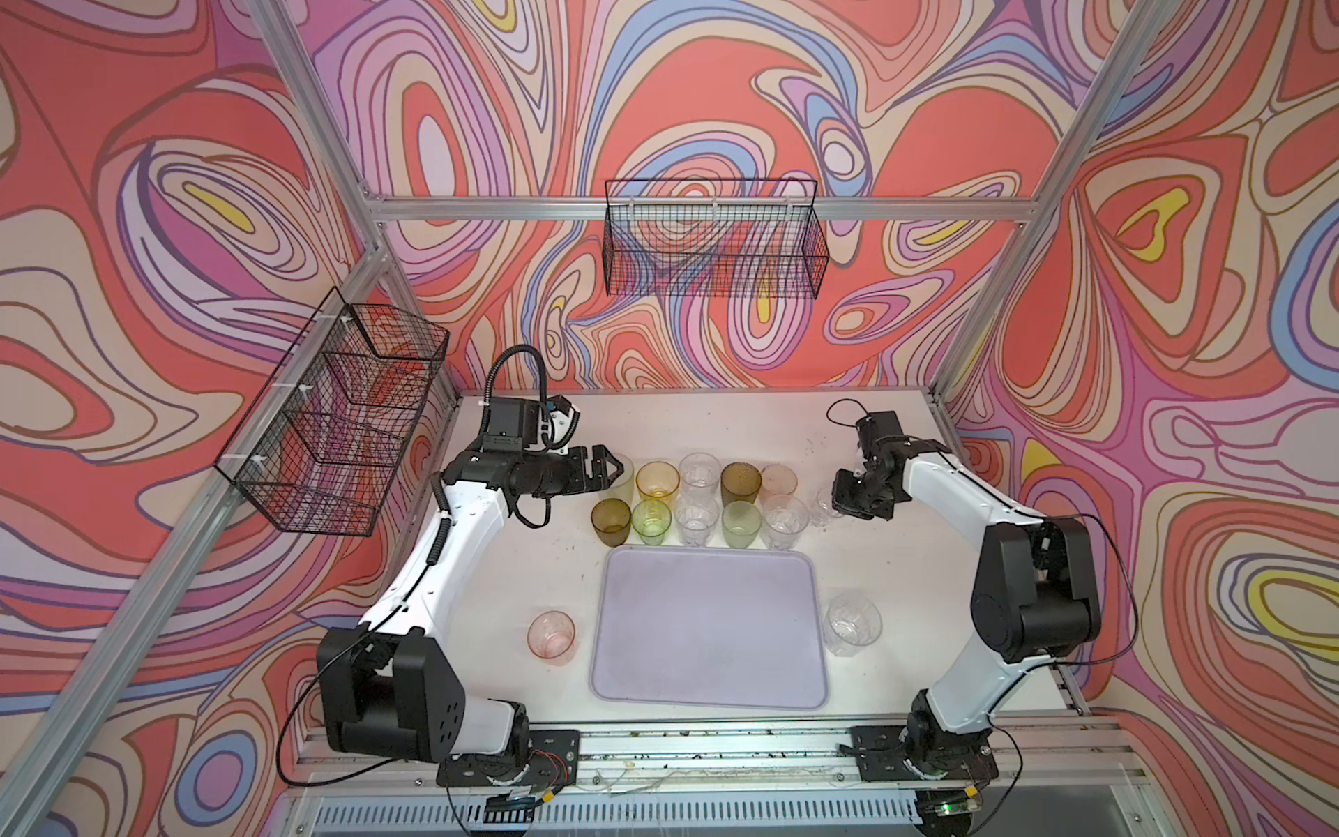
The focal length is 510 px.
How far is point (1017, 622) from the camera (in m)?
0.483
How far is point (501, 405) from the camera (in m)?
0.639
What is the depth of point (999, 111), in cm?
81.8
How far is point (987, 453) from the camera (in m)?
1.098
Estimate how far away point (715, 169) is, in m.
0.896
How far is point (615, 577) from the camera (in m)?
0.932
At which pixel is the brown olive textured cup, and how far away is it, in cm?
(740, 480), 99.7 cm
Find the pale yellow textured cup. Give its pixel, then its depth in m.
(625, 488), 0.943 m
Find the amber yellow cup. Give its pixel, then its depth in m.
(655, 480), 0.988 m
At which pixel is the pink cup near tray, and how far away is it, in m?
(551, 635), 0.863 m
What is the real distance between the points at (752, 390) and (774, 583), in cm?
51.0
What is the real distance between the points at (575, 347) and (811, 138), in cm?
62.7
